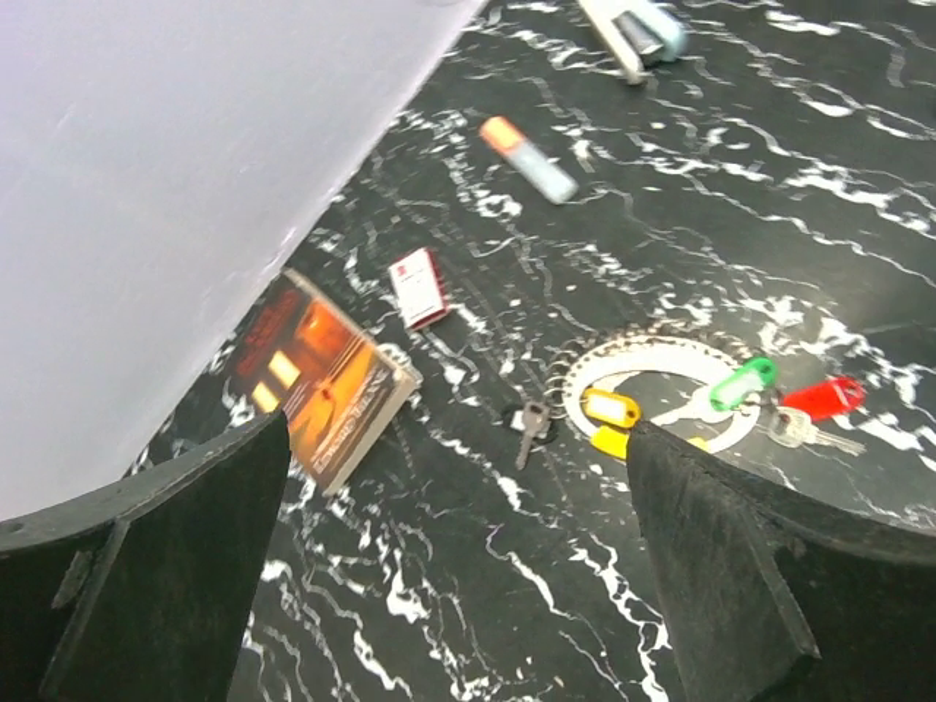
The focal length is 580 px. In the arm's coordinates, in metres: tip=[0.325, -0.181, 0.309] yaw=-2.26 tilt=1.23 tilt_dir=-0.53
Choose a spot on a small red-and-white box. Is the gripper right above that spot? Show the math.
Small red-and-white box: pixel (414, 274)
Spot straight below the gripper: (625, 504)
Gap right in the picture ≈ -0.170 m
Gap up in the picture ≈ 0.207 m
Picture right, in the arm's axes = (cos(yaw), sin(yaw)) = (cos(-2.26), sin(-2.26)) = (-0.636, -0.772)
Picture up, in the arm's axes = (-sin(yaw), cos(yaw)) = (0.772, -0.636)
Move = gap right · picture right + gap up · picture up = -0.170 · (-0.636, -0.772) + 0.207 · (0.772, -0.636) = (0.268, 0.000) m
Goal = tip + move = (0.325, -0.181) + (0.268, 0.000) = (0.593, -0.181) m
Distance to move = √(0.268² + 0.000²) = 0.268 m
Lined up (within 0.02 m)? 0.268 ≥ 0.02, so no
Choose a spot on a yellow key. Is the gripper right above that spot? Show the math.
Yellow key: pixel (612, 408)
Spot straight below the gripper: (625, 504)
Gap right in the picture ≈ -0.003 m
Gap up in the picture ≈ 0.066 m
Picture right, in the arm's axes = (cos(yaw), sin(yaw)) = (cos(-2.26), sin(-2.26)) = (-0.636, -0.772)
Picture up, in the arm's axes = (-sin(yaw), cos(yaw)) = (0.772, -0.636)
Move = gap right · picture right + gap up · picture up = -0.003 · (-0.636, -0.772) + 0.066 · (0.772, -0.636) = (0.053, -0.040) m
Goal = tip + move = (0.325, -0.181) + (0.053, -0.040) = (0.378, -0.221) m
Distance to move = √(0.053² + (-0.040)²) = 0.066 m
Lined up (within 0.02 m)? 0.066 ≥ 0.02, so no
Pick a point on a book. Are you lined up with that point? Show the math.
Book: pixel (307, 361)
Spot straight below the gripper: (625, 504)
Gap right in the picture ≈ -0.280 m
Gap up in the picture ≈ 0.136 m
Picture right, in the arm's axes = (cos(yaw), sin(yaw)) = (cos(-2.26), sin(-2.26)) = (-0.636, -0.772)
Picture up, in the arm's axes = (-sin(yaw), cos(yaw)) = (0.772, -0.636)
Move = gap right · picture right + gap up · picture up = -0.280 · (-0.636, -0.772) + 0.136 · (0.772, -0.636) = (0.283, 0.130) m
Goal = tip + move = (0.325, -0.181) + (0.283, 0.130) = (0.608, -0.051) m
Distance to move = √(0.283² + 0.130²) = 0.311 m
Lined up (within 0.02 m)? 0.311 ≥ 0.02, so no
